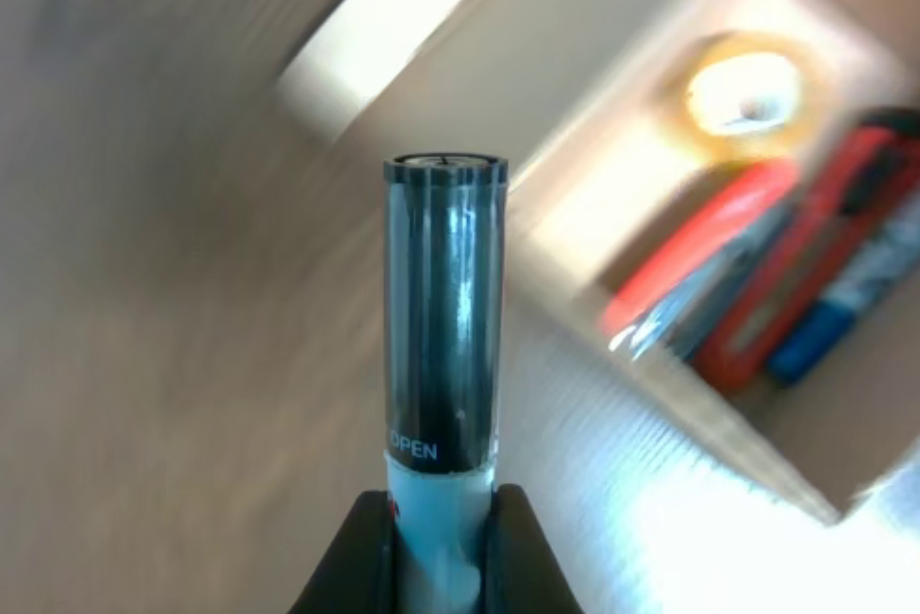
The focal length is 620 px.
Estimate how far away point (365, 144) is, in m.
0.299
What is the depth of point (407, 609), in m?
0.081
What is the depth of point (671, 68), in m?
0.285
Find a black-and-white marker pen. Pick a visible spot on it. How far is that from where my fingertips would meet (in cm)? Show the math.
Where the fingertips would meet: pixel (420, 524), depth ≈ 9.5 cm
Black-and-white marker pen: pixel (444, 240), depth ≈ 7.0 cm
Ahead = object depth - fingertip depth = 7.0 - 9.5 = -2.5 cm
Right of the fingertips ≈ 0.3 cm
Down from the fingertips ≈ -4.1 cm
Total distance = √(ahead² + right² + down²) = √((-2.5)² + 0.3² + (-4.1)²) = 4.8 cm
